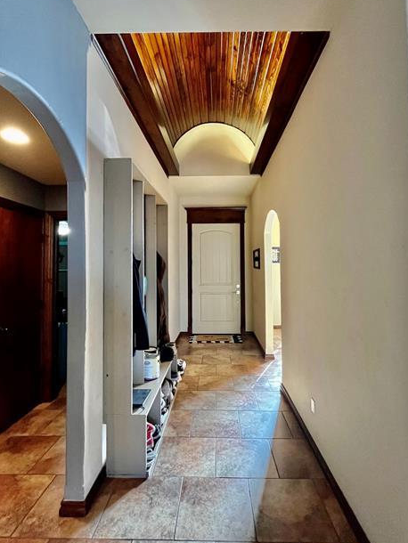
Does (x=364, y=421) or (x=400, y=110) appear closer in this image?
(x=400, y=110)

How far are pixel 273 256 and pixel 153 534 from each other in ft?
18.7

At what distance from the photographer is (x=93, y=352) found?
171 centimetres

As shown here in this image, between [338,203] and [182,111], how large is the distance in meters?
2.74

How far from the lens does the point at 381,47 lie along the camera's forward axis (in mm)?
1102

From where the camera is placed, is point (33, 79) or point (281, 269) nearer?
point (33, 79)

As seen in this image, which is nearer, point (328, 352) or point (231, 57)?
point (328, 352)

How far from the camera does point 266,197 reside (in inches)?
151

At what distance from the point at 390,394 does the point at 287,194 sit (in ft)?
6.65

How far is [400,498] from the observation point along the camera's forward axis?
44.2 inches

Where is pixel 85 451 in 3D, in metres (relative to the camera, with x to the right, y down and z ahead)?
(-0.65, 1.00, 1.64)

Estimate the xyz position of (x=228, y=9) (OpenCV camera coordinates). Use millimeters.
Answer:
(137, -1457, 1461)

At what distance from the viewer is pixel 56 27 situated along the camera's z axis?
1.29 metres

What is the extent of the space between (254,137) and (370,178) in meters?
2.94

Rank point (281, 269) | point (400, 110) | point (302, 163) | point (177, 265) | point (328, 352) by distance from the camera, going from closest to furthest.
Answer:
point (400, 110) → point (328, 352) → point (302, 163) → point (281, 269) → point (177, 265)

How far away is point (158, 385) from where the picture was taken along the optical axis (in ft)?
7.76

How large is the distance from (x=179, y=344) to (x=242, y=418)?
101 inches

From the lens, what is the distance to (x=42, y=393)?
3.11m

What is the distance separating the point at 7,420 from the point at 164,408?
1.38 meters

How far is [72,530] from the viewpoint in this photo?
1.56m

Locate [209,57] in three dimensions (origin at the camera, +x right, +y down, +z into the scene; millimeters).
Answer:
(59, -2062, 2561)

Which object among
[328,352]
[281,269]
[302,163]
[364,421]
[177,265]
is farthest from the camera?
[177,265]

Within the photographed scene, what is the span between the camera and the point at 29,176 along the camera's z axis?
2.76 meters
